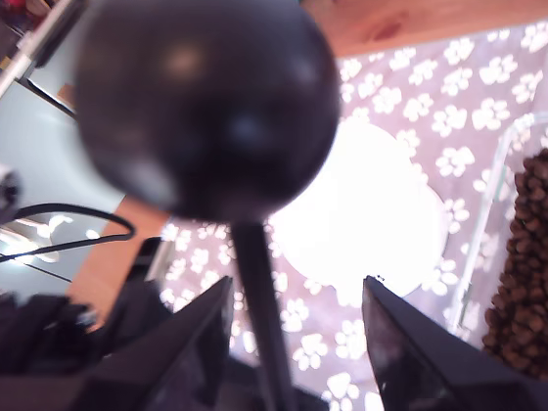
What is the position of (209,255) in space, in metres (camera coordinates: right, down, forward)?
(-0.079, 0.062, 0.553)

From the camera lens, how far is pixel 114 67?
81mm

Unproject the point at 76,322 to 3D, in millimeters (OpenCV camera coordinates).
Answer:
(-76, 45, 176)

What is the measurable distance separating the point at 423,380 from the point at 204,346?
0.156 feet

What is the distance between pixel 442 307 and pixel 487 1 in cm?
33.3

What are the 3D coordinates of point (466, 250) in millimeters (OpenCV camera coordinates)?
(147, 34, 335)

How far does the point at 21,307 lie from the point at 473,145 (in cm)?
34.9

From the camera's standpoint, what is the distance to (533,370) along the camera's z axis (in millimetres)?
232

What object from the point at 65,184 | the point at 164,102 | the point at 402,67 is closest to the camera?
the point at 164,102

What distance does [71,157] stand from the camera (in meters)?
1.968

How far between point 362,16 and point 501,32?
0.223 m

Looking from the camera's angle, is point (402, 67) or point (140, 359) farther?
point (402, 67)

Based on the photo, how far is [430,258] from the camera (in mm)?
346

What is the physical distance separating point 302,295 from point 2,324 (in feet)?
0.940

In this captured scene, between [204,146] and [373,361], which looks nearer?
[204,146]

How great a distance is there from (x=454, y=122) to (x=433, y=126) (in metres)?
0.021

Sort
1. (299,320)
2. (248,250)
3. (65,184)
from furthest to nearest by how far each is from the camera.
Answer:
1. (65,184)
2. (299,320)
3. (248,250)

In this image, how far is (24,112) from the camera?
1.837m

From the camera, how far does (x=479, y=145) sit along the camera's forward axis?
373mm

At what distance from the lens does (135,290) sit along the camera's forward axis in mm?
196

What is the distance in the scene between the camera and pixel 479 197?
0.350m

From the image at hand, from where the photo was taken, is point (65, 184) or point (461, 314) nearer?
point (461, 314)

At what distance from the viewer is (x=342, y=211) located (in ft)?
1.271
